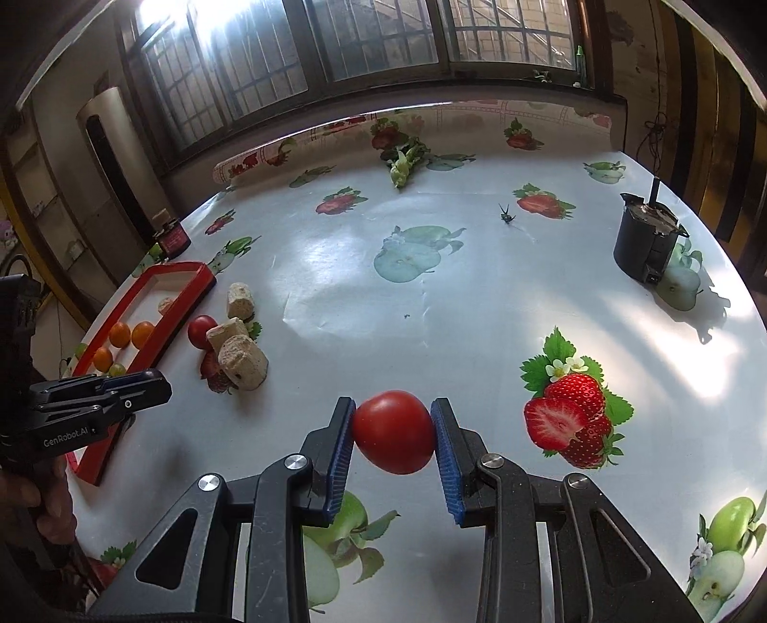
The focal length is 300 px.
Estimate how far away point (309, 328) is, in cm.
22.9
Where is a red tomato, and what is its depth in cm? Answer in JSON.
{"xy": [392, 429], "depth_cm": 9.7}
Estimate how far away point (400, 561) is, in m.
0.114
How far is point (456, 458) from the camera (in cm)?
7.6
